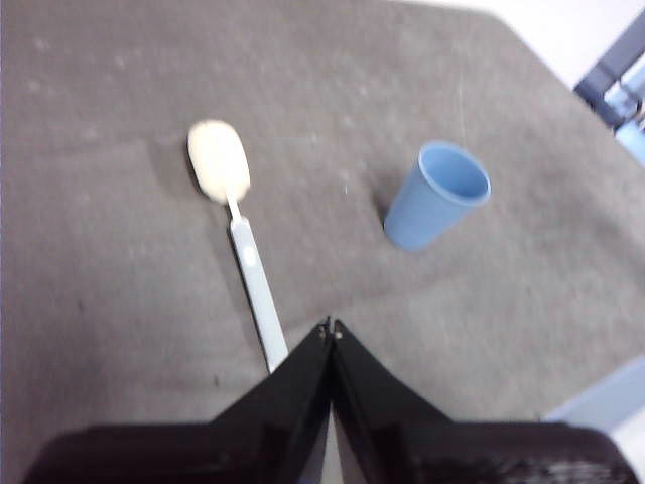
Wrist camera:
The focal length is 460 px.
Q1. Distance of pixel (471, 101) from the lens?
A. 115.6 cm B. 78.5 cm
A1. B

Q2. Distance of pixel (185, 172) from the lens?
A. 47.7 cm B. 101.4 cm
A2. A

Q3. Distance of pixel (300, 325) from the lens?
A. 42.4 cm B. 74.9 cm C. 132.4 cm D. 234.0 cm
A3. A

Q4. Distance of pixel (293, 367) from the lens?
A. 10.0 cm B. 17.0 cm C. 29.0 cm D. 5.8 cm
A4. A

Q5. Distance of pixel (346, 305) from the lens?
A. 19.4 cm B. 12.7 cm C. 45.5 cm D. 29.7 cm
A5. C

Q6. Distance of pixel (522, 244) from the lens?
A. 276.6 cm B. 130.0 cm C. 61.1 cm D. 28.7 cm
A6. C

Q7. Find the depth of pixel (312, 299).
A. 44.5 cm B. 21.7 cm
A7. A

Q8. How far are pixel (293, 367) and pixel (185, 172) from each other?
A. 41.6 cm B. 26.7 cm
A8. A

